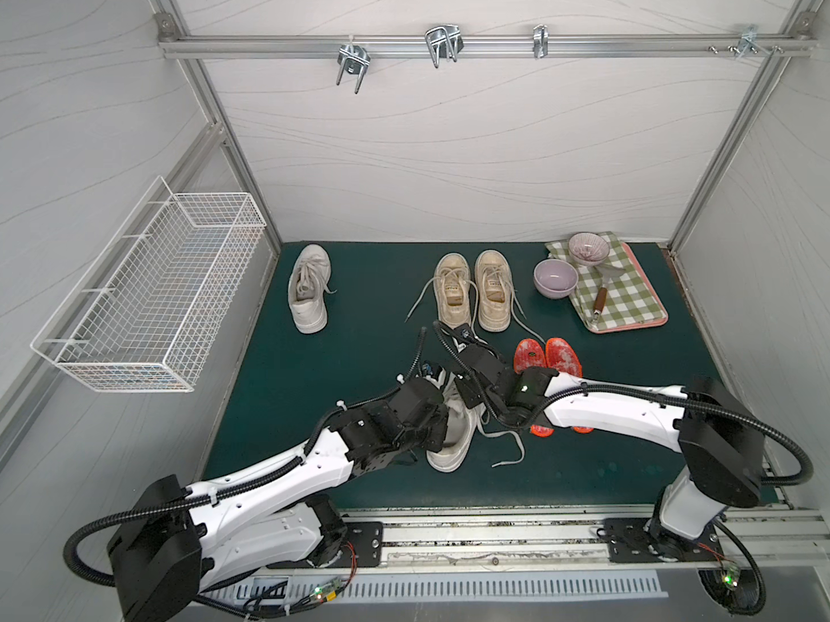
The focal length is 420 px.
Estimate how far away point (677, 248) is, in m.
1.25
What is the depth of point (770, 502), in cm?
80.5
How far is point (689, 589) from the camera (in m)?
0.71
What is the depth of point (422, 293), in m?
1.10
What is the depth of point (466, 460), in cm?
84.3
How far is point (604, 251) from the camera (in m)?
1.16
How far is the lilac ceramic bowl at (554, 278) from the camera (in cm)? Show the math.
True size: about 12.5 cm
Edges: (530, 278), (578, 278)
Size in the image = 578 - 530 = 48 px
Depth = focal length * true size / size in the image = 420 * 12.5 / 48 = 109.4 cm
